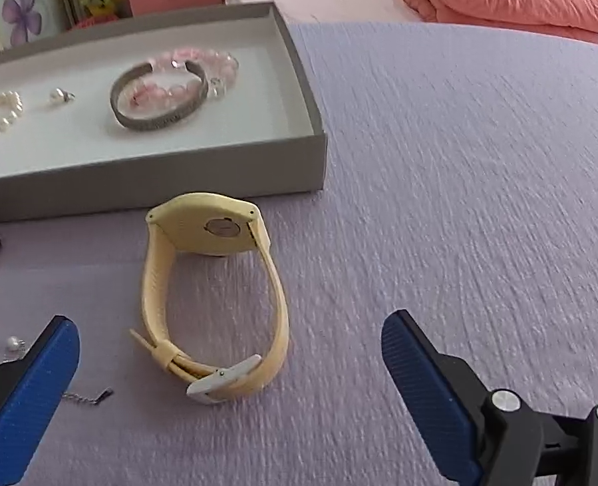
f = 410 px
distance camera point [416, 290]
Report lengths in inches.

6.8

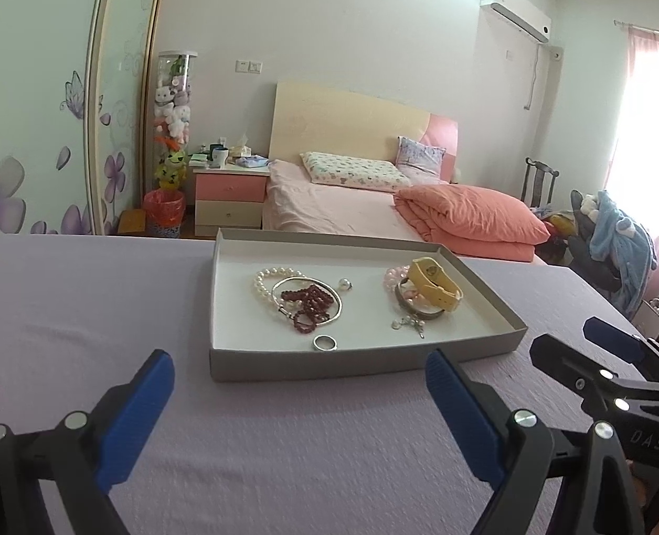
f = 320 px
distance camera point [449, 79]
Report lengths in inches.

86.2

